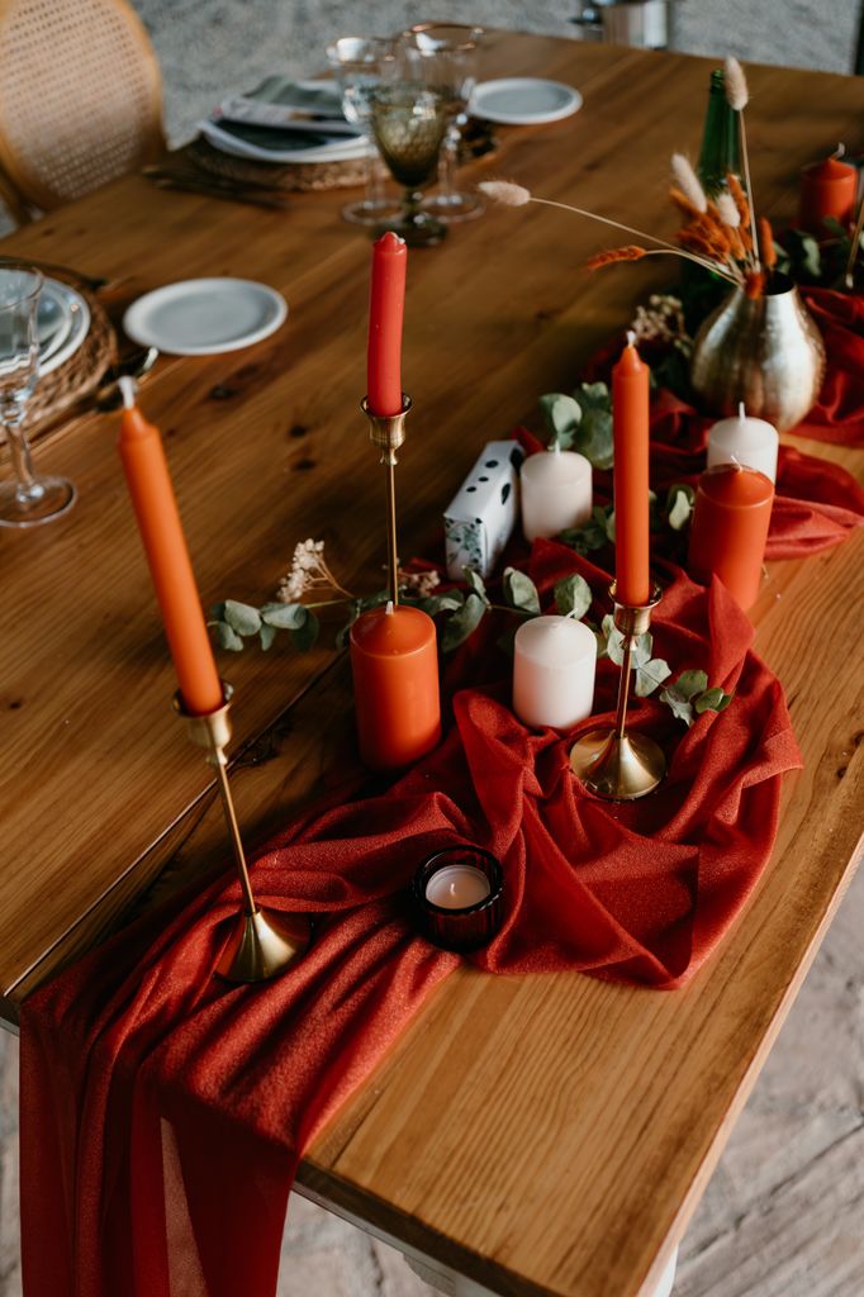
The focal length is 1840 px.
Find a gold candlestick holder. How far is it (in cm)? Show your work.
Pixel: (255, 922)
Edges: (179, 694), (270, 977)
Apparent span = √((270 − 179)² + (977 − 694)²) = 297 px
Real span ≈ 19.7 cm
Distance from the camera = focal length × real span ÷ apparent span = 1840 × 19.7 ÷ 297 = 122.0 cm
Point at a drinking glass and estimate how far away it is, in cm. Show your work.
Pixel: (455, 88)
Edges: (440, 22), (455, 219)
Apparent span = √((455 − 440)² + (219 − 22)²) = 198 px
Real span ≈ 20.7 cm
Distance from the camera = focal length × real span ÷ apparent span = 1840 × 20.7 ÷ 198 = 192.4 cm
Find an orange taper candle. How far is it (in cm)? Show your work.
Pixel: (167, 559)
Edges: (123, 380), (207, 712)
Apparent span = √((207 − 123)² + (712 − 380)²) = 342 px
Real span ≈ 19.7 cm
Distance from the camera = focal length × real span ÷ apparent span = 1840 × 19.7 ÷ 342 = 106.0 cm
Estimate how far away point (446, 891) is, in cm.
124.9
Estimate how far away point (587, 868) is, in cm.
126.0
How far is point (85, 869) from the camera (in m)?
1.303
